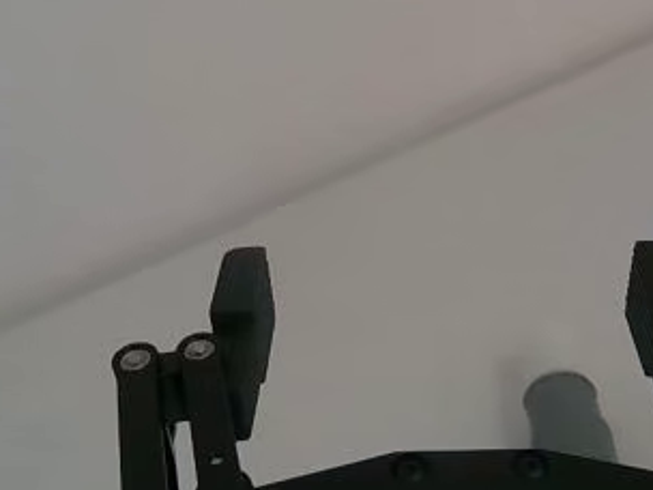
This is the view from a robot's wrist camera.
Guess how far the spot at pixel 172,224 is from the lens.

The camera is 38.8 cm from the spot at pixel 172,224.

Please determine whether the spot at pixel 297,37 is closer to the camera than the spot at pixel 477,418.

No.

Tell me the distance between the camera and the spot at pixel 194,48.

Somewhere near 35.1 cm.

